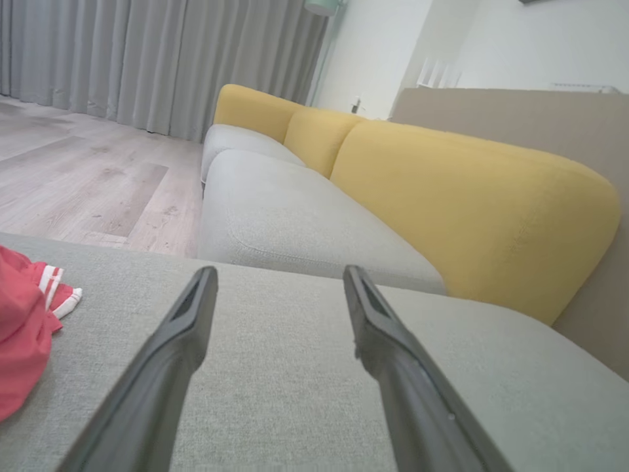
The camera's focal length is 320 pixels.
1. What distance separates point column 54, row 96 from the camera?
(1) 280 cm
(2) 164 cm
(3) 478 cm
(4) 96 cm
(1)
2. What is the distance between the camera and point column 243, row 132?
(1) 226 cm
(2) 153 cm
(3) 104 cm
(4) 71 cm
(1)
3. Point column 161, row 99 is how far from point column 54, row 96?
(1) 185 cm
(2) 29 cm
(3) 54 cm
(4) 100 cm
(4)
